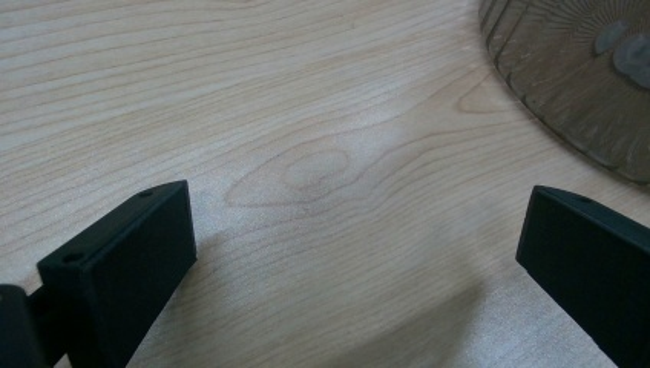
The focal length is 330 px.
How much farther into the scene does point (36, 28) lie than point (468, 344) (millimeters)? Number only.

39

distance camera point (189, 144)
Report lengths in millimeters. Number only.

115

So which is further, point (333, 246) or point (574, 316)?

point (333, 246)

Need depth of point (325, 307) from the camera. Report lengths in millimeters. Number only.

95

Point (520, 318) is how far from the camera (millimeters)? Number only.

99

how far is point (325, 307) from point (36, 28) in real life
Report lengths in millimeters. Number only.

157

